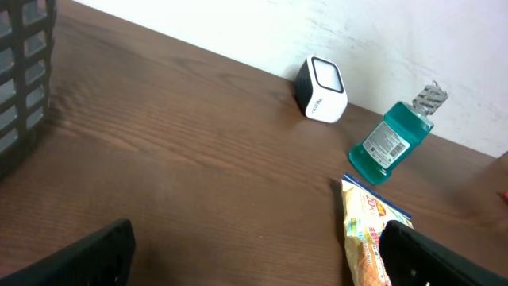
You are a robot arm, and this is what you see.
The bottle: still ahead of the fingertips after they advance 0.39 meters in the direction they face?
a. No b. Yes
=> a.
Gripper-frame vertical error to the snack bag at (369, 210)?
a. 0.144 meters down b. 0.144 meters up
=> a.
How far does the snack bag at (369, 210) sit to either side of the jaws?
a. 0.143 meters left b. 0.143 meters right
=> b.
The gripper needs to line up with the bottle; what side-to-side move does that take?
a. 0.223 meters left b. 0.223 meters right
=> b.
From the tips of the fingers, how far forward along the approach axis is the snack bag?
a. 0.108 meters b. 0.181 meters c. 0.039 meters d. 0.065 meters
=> b.
